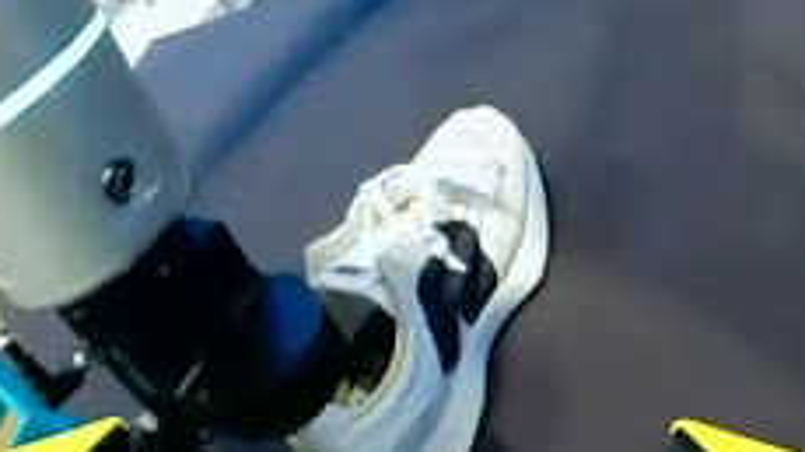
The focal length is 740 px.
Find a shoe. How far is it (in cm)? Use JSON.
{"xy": [446, 240], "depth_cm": 46.2}
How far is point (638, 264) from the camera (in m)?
0.448
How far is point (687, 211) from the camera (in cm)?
44.9
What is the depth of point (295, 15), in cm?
99.2
